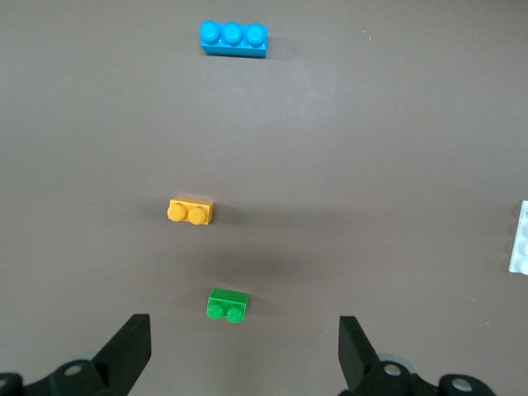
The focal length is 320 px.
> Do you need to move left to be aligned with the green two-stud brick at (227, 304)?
yes
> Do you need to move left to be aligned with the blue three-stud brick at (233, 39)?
yes
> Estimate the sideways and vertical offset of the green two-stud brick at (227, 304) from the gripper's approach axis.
left 5.5 cm, down 13.8 cm
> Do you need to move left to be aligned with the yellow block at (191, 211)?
yes
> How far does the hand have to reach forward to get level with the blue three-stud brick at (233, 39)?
29.7 cm
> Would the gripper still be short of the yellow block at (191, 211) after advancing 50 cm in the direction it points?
no
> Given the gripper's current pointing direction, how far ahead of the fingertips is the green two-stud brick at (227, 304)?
34.9 cm
